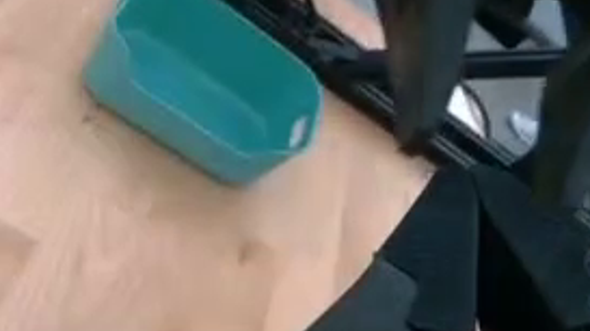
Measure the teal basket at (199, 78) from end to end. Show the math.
Actual span ≈ 16.5 cm
Edges: (111, 18), (306, 146)
Span in the image = √((306 - 111)² + (146 - 18)²) = 233 px
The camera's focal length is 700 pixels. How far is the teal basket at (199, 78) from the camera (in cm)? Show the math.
Distance from the camera = focal length × actual span / span in the image = 700 × 16.5 / 233 = 49.6 cm
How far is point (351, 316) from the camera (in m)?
0.06
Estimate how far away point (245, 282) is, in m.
0.44
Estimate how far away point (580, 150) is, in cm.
15.6
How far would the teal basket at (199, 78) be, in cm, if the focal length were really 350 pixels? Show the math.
Distance from the camera = focal length × actual span / span in the image = 350 × 16.5 / 233 = 24.8 cm
